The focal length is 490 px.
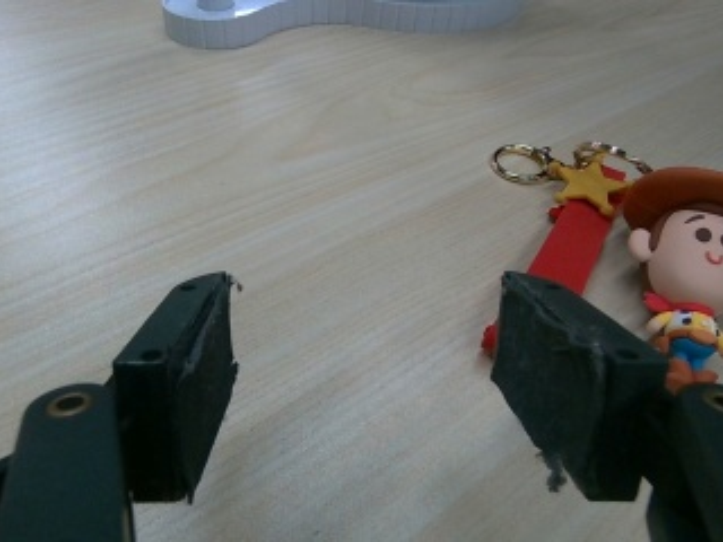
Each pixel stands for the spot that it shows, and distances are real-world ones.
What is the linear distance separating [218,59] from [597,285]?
205 mm

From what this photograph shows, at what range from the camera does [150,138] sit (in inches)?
7.66

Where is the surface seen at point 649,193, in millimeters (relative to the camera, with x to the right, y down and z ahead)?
(90, -24, 160)

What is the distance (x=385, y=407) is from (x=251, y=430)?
34 mm

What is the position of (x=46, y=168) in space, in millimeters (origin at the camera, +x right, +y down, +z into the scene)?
(-119, -39, 176)

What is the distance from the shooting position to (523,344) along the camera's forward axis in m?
0.090

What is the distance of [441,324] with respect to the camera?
0.146m

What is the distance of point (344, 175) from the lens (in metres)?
0.190

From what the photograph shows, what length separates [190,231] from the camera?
161mm

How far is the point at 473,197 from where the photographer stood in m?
0.188

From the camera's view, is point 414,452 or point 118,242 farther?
point 118,242

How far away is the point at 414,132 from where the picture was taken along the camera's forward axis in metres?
0.216

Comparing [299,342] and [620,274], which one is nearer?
[299,342]

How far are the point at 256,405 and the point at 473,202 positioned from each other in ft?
0.363

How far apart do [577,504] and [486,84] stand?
201 millimetres

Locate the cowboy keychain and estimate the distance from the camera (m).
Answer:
(690, 258), 0.144 m

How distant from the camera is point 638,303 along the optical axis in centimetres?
16.0
